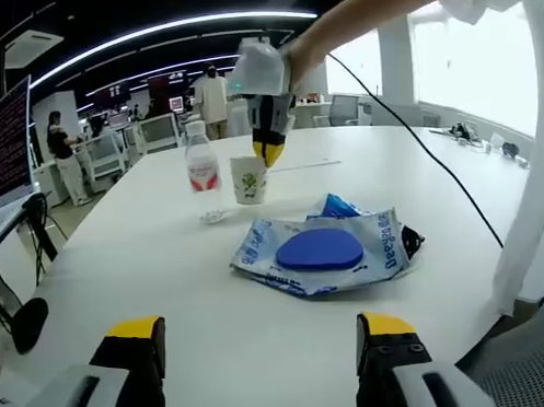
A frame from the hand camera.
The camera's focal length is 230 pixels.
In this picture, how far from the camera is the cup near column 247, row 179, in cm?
~38.9 centimetres

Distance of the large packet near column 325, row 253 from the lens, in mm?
~274 millimetres

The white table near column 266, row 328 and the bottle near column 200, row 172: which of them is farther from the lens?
The bottle

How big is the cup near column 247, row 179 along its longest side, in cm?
~8.5 centimetres

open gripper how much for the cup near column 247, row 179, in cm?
~5.5 centimetres

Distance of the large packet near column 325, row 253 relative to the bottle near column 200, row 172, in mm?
~228 millimetres

